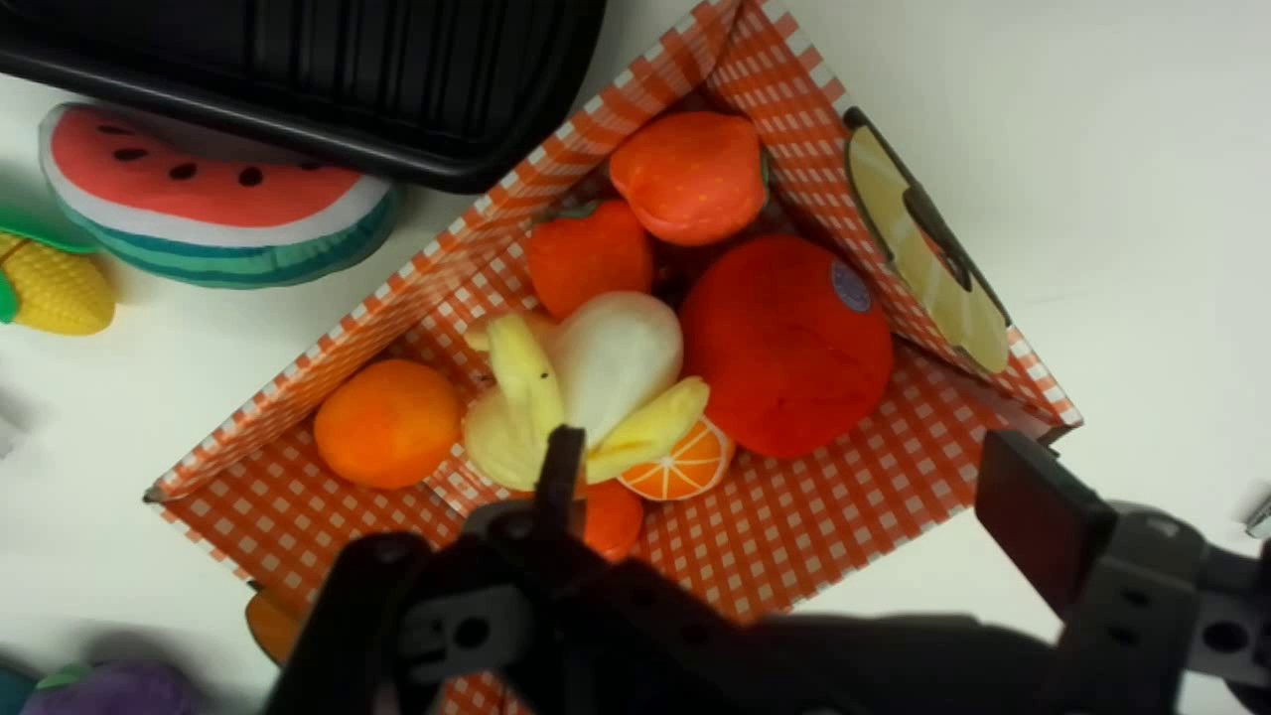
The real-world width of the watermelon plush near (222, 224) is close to 4.7 centimetres.
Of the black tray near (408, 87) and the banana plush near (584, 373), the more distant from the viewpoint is the black tray.
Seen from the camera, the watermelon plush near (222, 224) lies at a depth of 26.2 centimetres.
